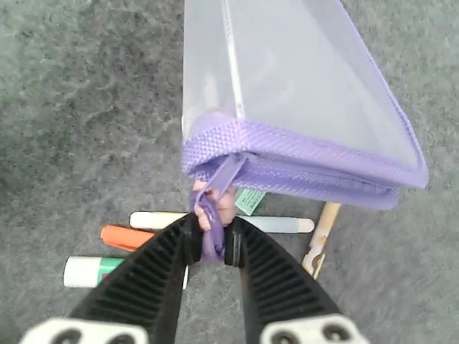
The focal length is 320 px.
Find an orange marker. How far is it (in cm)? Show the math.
Position in the image: (128, 239)
Endpoints: (124, 249), (128, 228)
Span in pixels = sqrt((128 - 124)^2 + (249 - 228)^2) = 21 px
Real span ≈ 1.5 cm
Distance = focal length * real span / span in pixels = 320 * 1.5 / 21 = 22.9 cm
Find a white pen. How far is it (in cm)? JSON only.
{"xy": [142, 220], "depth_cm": 23.4}
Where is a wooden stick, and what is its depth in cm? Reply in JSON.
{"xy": [313, 261], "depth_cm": 26.6}
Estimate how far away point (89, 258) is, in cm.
22.5
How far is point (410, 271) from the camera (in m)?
0.295
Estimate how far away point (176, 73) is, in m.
0.246
